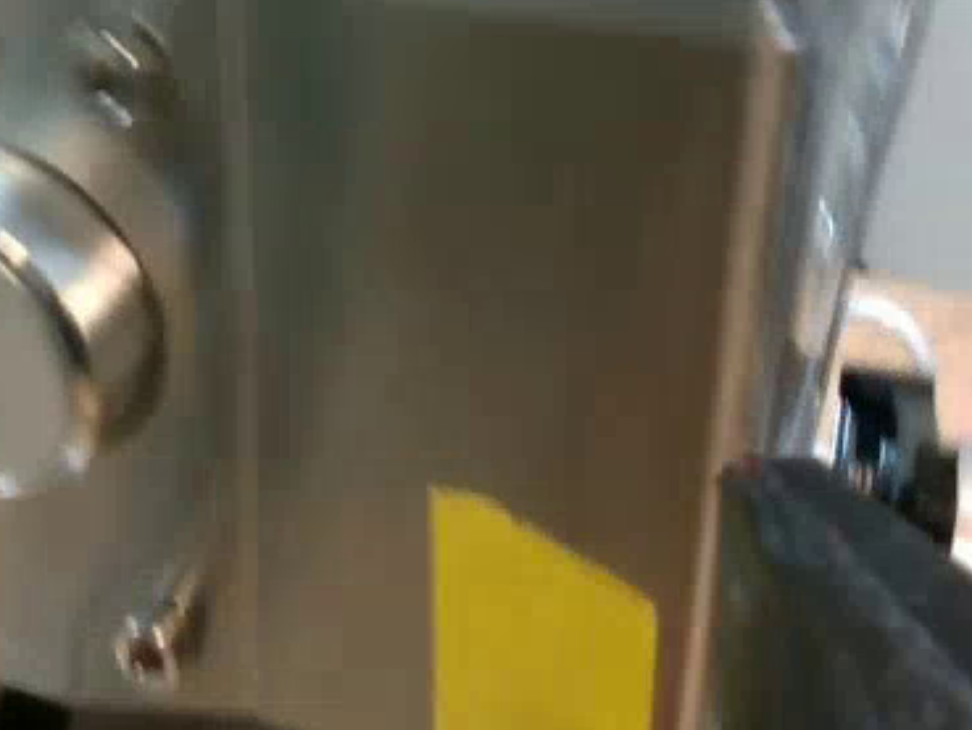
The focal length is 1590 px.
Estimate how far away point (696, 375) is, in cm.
15.7
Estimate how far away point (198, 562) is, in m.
0.195
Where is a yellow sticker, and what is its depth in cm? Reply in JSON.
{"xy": [543, 649], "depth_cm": 17.7}
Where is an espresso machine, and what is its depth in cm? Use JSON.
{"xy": [522, 259], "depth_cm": 16.0}
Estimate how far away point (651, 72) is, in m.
0.148
